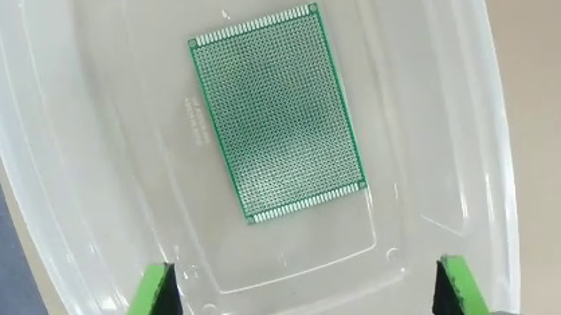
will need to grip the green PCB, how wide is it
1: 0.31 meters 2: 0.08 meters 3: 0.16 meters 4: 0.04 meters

2: 0.08 meters

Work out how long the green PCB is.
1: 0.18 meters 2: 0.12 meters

2: 0.12 meters

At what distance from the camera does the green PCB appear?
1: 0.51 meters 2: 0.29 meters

2: 0.29 meters

